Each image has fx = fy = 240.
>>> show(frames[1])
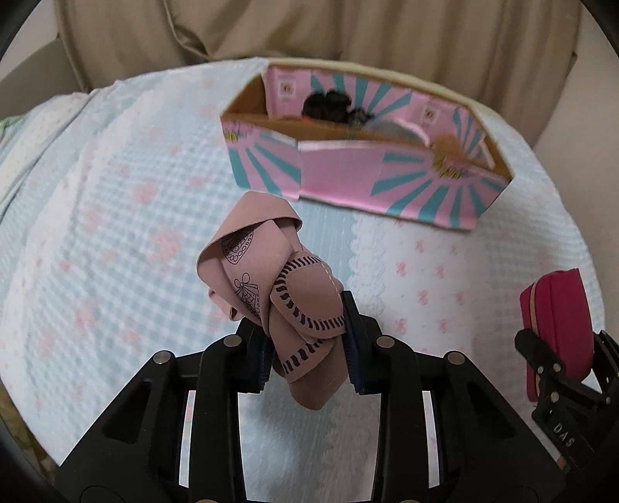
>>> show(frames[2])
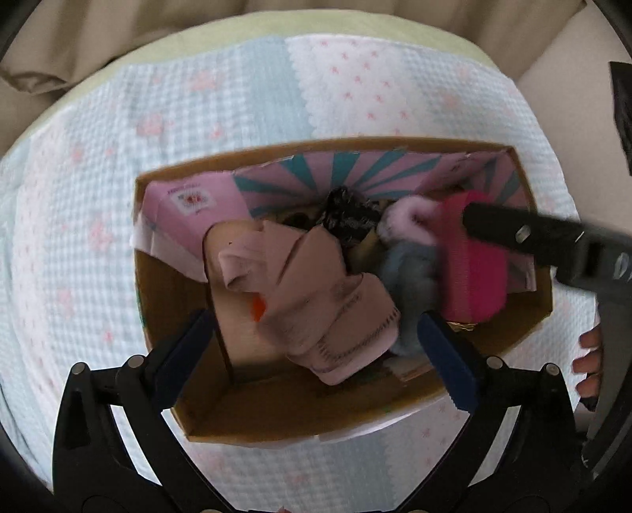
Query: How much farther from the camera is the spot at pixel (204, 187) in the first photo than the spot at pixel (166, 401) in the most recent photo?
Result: 21.7 cm
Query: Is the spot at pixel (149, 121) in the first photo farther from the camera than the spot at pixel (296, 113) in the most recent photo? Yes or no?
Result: yes
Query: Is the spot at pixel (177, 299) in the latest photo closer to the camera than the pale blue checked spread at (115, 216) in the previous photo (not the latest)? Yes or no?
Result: yes
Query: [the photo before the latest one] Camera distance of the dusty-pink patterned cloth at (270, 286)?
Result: 9.5 cm
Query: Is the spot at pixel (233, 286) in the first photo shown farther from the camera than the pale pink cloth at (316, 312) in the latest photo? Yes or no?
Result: no
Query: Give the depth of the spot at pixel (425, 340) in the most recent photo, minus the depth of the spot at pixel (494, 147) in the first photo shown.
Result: -11.3 cm
